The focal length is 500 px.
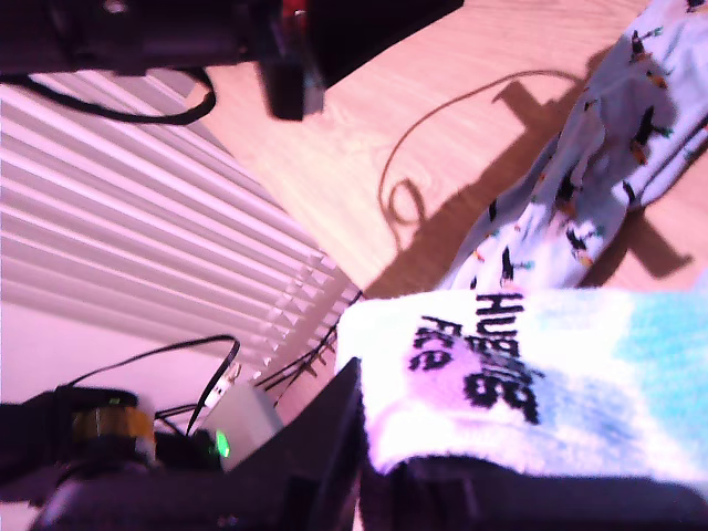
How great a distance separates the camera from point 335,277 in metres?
1.333

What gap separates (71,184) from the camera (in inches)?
34.47

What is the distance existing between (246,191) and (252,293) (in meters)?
0.282

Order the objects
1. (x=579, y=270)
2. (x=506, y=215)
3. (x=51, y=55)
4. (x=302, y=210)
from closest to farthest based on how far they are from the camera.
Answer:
(x=51, y=55) → (x=579, y=270) → (x=506, y=215) → (x=302, y=210)

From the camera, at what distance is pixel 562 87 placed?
0.370 metres

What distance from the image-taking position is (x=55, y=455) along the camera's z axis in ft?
1.091

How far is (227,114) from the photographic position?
27.11 inches

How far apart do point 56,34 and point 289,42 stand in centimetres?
7.9

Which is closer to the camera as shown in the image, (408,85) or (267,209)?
(408,85)

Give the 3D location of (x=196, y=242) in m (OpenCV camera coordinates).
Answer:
(-0.350, -0.054, 1.061)

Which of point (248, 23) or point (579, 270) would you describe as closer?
point (248, 23)

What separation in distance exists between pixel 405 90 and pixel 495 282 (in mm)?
255

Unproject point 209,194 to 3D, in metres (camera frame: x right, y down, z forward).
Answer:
(-0.307, -0.150, 1.012)

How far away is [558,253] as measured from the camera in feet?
0.955

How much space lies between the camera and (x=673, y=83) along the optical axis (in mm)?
283

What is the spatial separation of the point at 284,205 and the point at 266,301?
756 mm

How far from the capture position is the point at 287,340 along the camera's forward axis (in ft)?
4.544

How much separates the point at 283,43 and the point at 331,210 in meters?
0.321

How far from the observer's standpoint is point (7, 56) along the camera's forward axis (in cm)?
16.9

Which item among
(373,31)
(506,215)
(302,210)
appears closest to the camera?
(373,31)

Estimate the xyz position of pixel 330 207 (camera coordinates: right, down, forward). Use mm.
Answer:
(-31, -59, 487)

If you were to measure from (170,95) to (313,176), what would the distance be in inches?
18.06

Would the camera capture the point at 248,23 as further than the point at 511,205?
No
